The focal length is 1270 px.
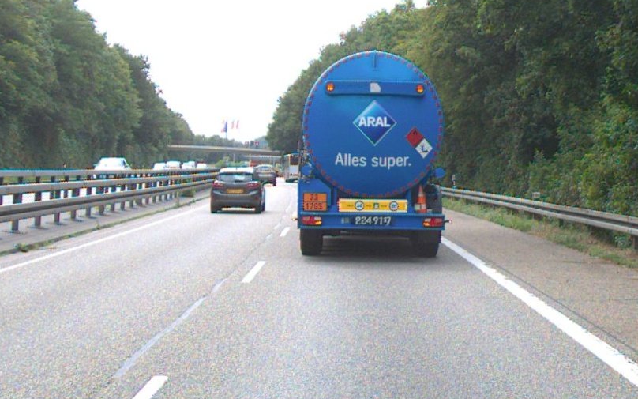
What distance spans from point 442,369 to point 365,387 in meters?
1.14

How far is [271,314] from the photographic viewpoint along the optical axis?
1344 cm

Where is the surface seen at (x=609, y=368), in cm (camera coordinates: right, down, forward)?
(230, 127, 1001)

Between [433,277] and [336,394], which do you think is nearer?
[336,394]

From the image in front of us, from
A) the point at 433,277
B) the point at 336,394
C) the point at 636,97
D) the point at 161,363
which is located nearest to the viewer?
the point at 336,394

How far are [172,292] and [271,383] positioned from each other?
22.3ft

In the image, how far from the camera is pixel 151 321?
12.8m

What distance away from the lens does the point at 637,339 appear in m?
11.7

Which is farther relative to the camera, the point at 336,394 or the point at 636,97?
the point at 636,97

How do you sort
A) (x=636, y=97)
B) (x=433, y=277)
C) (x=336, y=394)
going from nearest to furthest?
1. (x=336, y=394)
2. (x=433, y=277)
3. (x=636, y=97)

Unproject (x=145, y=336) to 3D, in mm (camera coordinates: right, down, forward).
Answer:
(-1555, 1176, 11631)

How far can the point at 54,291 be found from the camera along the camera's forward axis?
15816mm

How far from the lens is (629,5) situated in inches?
962

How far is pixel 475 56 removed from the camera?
181 ft

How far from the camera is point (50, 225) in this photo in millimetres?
29844

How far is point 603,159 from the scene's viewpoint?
113 feet

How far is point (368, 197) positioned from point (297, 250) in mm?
3666

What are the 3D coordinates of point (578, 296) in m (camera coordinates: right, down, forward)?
(3.22, 1.15, 15.69)

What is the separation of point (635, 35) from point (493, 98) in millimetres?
25788

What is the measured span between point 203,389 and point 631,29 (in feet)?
61.5

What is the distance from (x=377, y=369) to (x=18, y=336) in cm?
363

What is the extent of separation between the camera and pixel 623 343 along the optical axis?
11448 millimetres

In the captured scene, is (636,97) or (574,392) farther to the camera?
(636,97)
